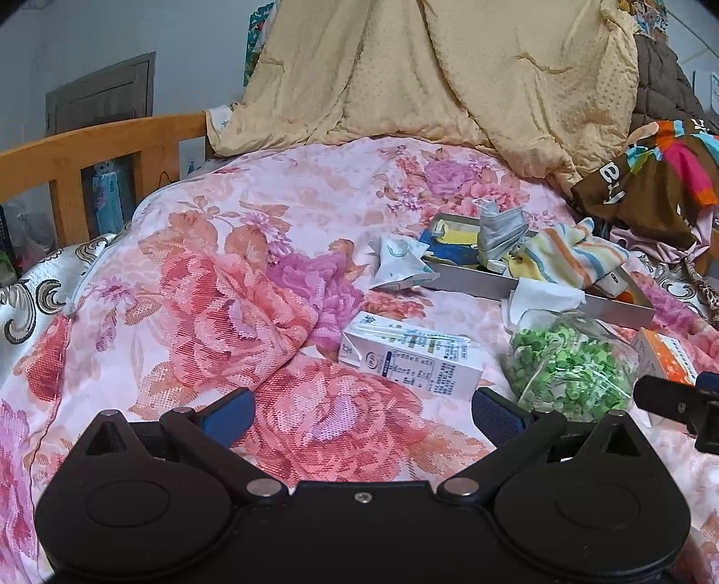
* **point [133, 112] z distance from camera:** 109 cm.
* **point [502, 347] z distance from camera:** 33 cm.
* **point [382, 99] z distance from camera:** 75 cm.
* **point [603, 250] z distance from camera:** 36 cm.
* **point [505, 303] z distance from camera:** 38 cm.
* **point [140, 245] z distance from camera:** 21 cm.
